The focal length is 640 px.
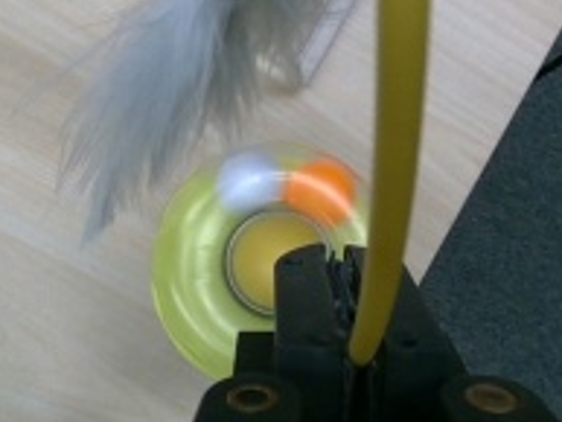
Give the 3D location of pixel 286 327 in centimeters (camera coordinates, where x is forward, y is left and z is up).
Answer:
(8.7, -0.1, -1.6)

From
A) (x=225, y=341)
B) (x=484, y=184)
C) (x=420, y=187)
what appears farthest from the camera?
(x=484, y=184)

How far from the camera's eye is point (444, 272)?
1.011m

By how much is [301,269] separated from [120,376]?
0.217 m

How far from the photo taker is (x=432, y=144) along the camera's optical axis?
1.051ft

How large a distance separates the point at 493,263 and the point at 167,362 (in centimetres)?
81.5

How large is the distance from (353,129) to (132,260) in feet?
0.411

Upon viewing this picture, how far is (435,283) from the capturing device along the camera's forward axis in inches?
39.76

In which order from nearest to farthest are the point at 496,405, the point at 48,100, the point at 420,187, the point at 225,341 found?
the point at 496,405, the point at 225,341, the point at 48,100, the point at 420,187

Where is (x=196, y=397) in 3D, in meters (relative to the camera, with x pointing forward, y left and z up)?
(0.309, 0.042, -0.093)

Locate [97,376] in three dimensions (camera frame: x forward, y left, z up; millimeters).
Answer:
(303, 90, -81)

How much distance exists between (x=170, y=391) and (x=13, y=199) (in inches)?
4.68

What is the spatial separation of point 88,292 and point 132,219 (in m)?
0.041

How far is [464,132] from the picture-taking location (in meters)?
0.322

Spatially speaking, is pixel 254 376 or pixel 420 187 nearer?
pixel 254 376

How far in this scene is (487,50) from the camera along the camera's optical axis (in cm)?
32.3

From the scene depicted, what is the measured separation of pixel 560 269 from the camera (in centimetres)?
102.7

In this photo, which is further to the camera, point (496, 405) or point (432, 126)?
point (432, 126)

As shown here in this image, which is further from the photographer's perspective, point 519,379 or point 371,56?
point 519,379

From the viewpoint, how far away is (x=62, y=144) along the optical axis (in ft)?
0.985

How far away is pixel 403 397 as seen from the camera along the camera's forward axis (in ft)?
0.256

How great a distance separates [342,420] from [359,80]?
25.1cm

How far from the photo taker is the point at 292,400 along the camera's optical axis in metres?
0.072
